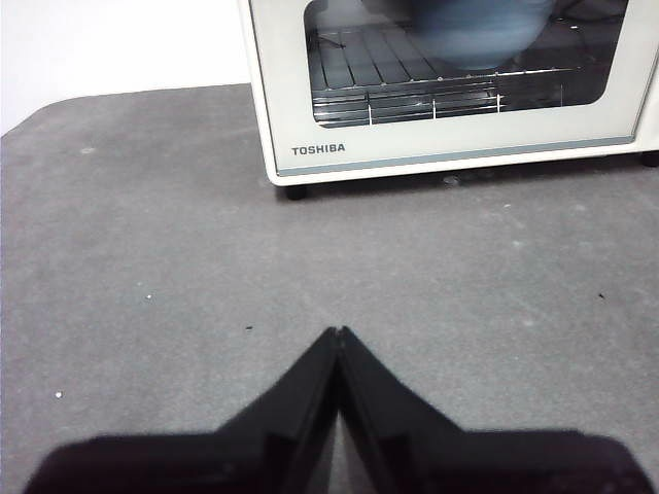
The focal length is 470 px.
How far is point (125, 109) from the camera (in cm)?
63.5
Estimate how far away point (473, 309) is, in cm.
28.9
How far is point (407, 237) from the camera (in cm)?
35.5
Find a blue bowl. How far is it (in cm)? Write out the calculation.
Position in the image: (475, 35)
Endpoints: (417, 34), (538, 34)
Apparent size = 538 - 417 = 121 px
Real size ≈ 8.5 cm
Distance from the camera = focal length · real size / apparent size = 470 · 8.5 / 121 = 33.0 cm
